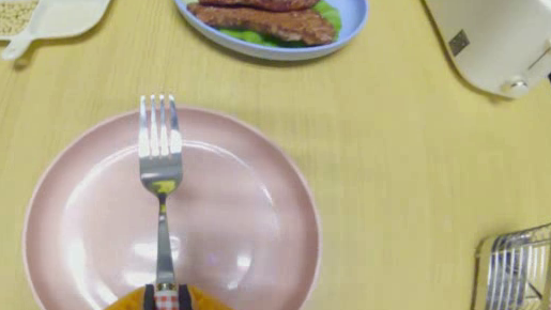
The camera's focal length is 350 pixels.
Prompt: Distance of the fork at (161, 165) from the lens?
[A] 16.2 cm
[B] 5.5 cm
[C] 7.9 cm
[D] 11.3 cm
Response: A

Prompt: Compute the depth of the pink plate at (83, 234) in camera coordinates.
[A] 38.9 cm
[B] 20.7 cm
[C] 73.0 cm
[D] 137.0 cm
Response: B

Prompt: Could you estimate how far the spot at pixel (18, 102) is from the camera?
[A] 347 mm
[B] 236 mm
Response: B

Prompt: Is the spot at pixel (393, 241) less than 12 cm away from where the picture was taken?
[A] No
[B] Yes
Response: A

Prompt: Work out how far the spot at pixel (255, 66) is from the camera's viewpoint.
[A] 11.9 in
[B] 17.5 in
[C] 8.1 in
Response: A

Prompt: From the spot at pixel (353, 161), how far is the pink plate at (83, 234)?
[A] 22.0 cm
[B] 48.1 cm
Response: A

